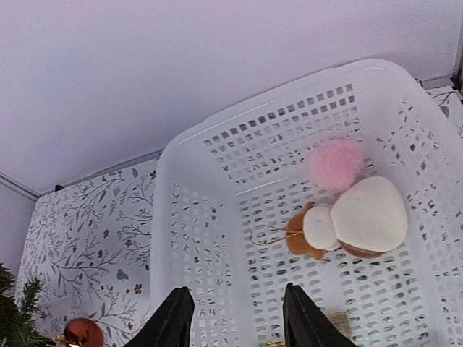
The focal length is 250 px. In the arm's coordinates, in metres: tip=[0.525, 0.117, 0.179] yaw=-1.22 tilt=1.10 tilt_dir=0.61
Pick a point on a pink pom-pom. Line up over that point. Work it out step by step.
Pink pom-pom: pixel (336, 163)
Where the gripper would land: (310, 304)
Error right in the picture ~ 0.055 m
Error up in the picture ~ 0.124 m
Picture right, in the arm's axes = (cos(yaw), sin(yaw)) = (cos(-1.22), sin(-1.22)) = (0.344, -0.939)
Picture up, in the arm's axes = (-sin(yaw), cos(yaw)) = (0.939, 0.344)
Move = error right * picture right + error up * picture up = 0.055 * (0.344, -0.939) + 0.124 * (0.939, 0.344) = (0.135, -0.009) m
Goal = tip + move = (0.525, 0.117) + (0.135, -0.009) = (0.660, 0.108) m
Distance to move = sqrt(0.135**2 + (-0.009)**2) = 0.135 m
Lined up to begin with (within 0.02 m)? 0.135 >= 0.02, so no
